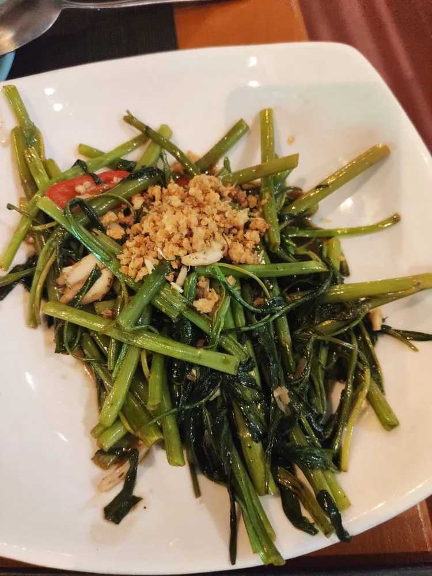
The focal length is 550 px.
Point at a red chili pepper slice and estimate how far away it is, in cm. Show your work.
Location: (71, 185)
Endpoints: (46, 196), (128, 173)
Size in pixels = √((128 - 46)² + (196 - 173)²) = 85 px
True size ≈ 4.4 cm
Distance = focal length · true size / size in pixels = 550 · 4.4 / 85 = 28.5 cm
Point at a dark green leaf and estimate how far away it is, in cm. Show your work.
Location: (126, 491)
Endpoints: (117, 523), (132, 448)
Size in pixels = √((132 - 117)² + (523 - 448)²) = 76 px
True size ≈ 3.5 cm
Distance = focal length · true size / size in pixels = 550 · 3.5 / 76 = 25.3 cm
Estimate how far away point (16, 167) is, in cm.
29.0
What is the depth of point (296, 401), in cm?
26.0
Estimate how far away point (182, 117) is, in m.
0.313
